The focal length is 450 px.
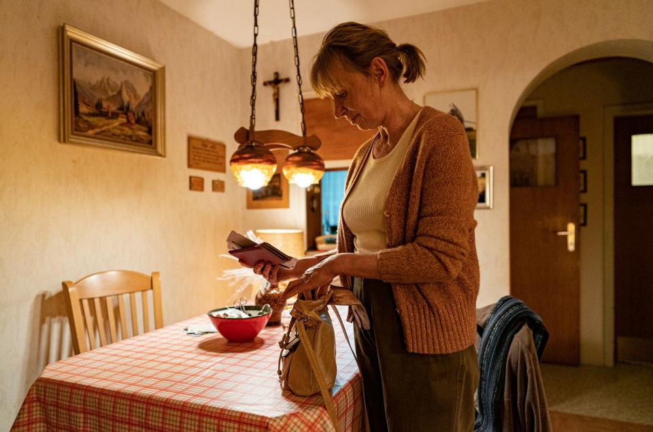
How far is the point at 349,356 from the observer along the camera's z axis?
142 centimetres

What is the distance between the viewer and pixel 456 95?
279 centimetres

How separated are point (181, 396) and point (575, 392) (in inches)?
109

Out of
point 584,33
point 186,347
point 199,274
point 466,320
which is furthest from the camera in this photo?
point 199,274

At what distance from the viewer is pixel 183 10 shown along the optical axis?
9.12 ft

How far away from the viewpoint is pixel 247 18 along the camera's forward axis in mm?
2891

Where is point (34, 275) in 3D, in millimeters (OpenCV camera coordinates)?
(-1282, 261, 1982)

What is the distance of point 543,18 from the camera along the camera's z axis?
2611mm

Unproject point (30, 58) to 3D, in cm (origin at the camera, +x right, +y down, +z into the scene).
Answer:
(-128, -68, 195)

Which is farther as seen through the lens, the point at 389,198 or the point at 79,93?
the point at 79,93

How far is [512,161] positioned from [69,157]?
3046mm

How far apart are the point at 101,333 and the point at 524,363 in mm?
1703

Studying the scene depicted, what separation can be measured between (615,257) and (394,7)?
2.52m

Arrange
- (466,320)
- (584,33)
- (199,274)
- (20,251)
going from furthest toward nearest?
1. (199,274)
2. (584,33)
3. (20,251)
4. (466,320)

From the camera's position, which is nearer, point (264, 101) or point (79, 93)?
point (79, 93)

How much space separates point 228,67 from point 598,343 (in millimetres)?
3464

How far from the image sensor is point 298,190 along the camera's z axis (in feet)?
10.6

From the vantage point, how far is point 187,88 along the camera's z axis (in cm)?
290

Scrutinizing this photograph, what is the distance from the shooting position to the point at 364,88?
3.66ft

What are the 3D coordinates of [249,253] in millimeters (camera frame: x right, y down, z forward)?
(-208, 103, 1228)

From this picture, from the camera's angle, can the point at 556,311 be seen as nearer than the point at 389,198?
No

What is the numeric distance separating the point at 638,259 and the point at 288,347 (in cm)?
339

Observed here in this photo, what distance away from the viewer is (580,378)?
10.5 feet
